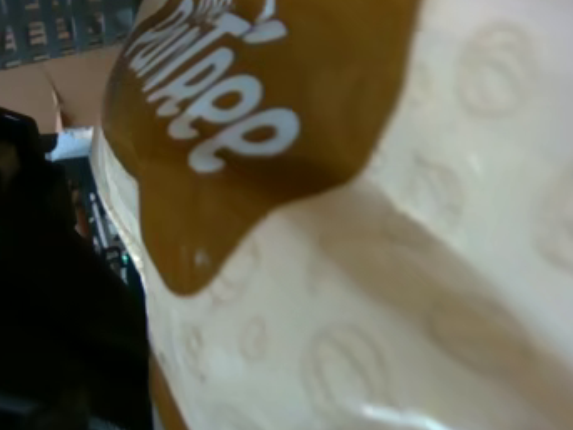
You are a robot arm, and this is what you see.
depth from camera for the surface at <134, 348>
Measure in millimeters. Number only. 122
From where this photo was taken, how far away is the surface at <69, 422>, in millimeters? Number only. 86
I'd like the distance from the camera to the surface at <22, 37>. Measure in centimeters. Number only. 41.1
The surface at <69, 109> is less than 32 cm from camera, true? no
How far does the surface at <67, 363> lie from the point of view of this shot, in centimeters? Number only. 11.6
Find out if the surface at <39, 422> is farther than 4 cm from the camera yes
